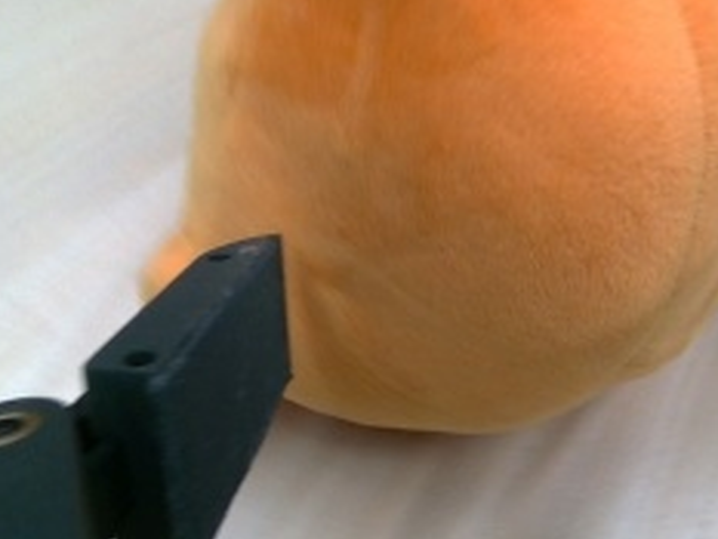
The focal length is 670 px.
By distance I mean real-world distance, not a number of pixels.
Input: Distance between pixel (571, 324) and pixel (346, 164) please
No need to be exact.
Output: 4 cm
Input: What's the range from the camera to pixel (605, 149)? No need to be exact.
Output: 7 cm
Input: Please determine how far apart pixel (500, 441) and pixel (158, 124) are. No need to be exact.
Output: 14 cm
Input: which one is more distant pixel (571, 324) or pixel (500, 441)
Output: Pixel (500, 441)
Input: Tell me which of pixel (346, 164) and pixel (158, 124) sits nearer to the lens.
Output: Pixel (346, 164)
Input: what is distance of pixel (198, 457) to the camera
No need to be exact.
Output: 7 cm
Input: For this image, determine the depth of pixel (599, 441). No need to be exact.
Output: 15 cm
